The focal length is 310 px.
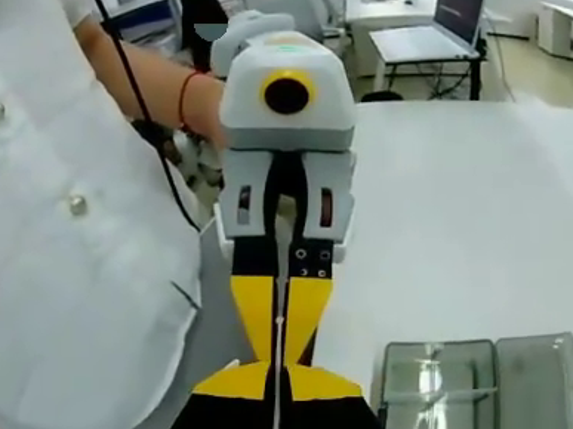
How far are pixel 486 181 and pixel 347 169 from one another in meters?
0.423

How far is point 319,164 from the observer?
18.3 cm

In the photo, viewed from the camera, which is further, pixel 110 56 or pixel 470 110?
pixel 470 110

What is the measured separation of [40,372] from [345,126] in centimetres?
23.2

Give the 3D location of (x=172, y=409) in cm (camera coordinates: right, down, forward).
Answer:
(-9.6, 16.4, 21.5)

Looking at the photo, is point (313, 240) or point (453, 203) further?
point (453, 203)

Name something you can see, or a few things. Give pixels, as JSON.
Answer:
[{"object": "open clear plastic box", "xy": [499, 403]}]

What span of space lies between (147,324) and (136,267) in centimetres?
4.3

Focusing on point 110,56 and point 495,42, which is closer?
point 110,56

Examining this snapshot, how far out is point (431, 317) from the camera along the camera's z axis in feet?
1.085

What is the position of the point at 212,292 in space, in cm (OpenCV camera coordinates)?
(-7.2, 7.6, 29.4)

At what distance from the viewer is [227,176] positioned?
0.180m

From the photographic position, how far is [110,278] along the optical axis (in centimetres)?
17.9

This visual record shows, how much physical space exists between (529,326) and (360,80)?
2800mm

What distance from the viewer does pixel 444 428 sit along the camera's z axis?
0.233 m

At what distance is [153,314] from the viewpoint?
0.674 feet

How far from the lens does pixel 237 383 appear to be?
0.088m

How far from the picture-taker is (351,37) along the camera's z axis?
2473 millimetres
